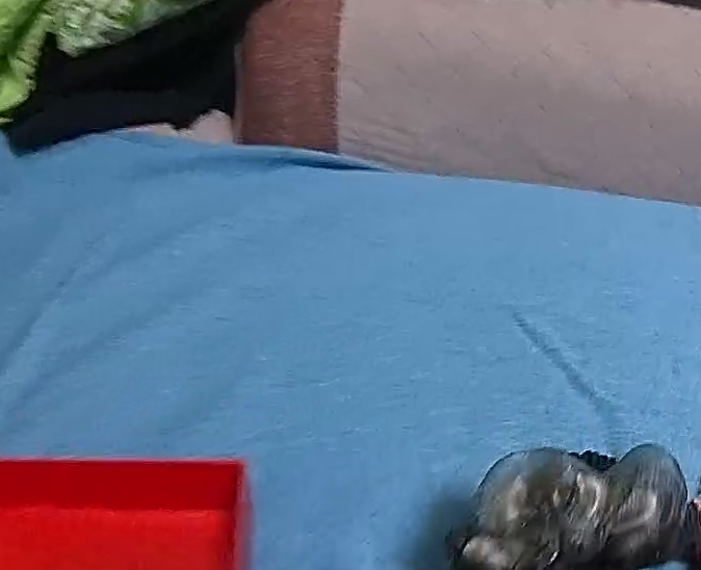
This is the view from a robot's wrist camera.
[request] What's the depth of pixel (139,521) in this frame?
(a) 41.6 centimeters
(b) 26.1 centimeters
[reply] (b)
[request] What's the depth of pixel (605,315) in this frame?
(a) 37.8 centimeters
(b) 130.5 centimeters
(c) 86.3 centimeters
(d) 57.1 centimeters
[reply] (a)
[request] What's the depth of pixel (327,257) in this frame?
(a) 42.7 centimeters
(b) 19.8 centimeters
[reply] (a)
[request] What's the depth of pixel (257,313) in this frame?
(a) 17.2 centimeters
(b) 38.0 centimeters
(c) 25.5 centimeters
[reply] (b)
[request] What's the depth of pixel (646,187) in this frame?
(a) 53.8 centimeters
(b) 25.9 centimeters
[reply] (a)
